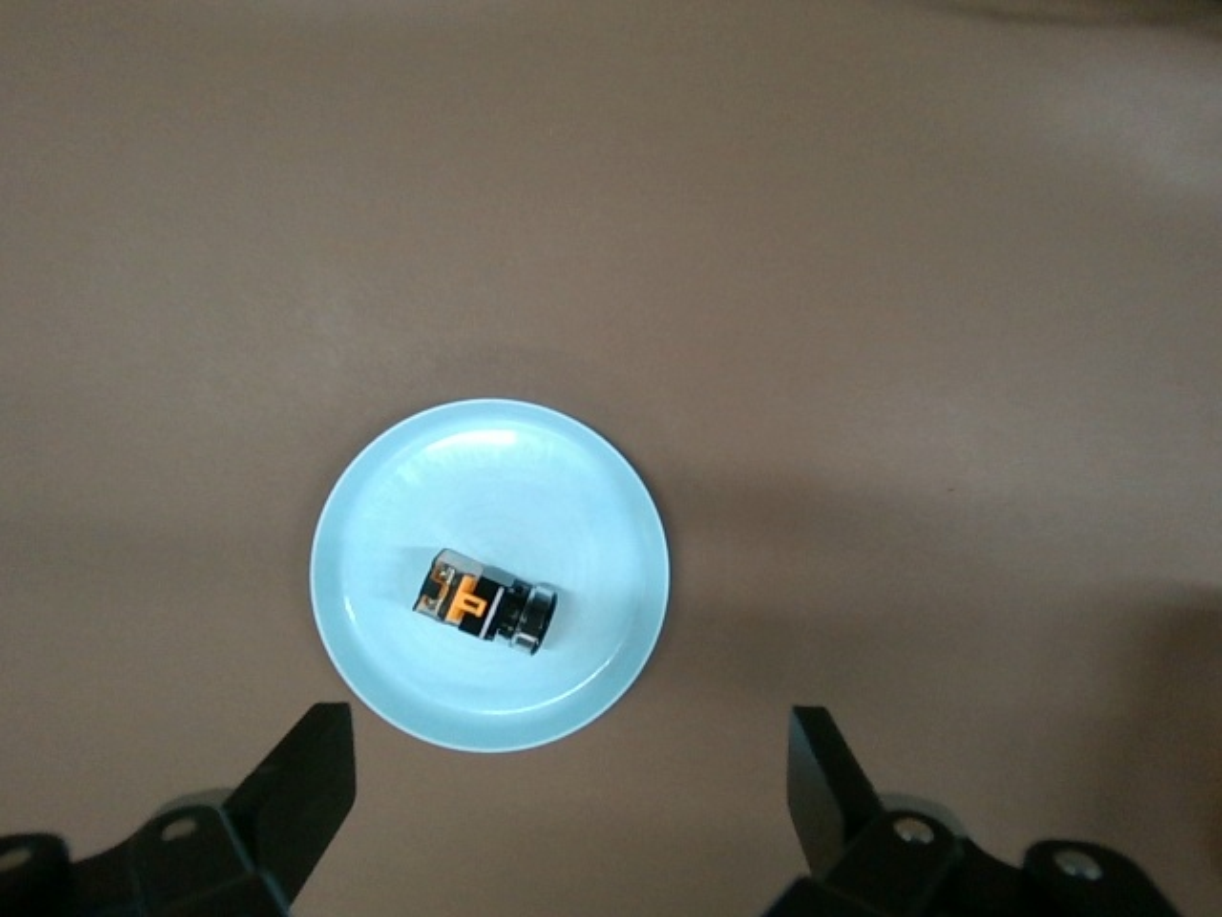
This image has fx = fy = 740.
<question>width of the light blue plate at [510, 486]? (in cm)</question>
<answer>Close to 18.5 centimeters.</answer>
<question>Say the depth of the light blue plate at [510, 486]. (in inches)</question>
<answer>Looks like 15.6 inches.</answer>
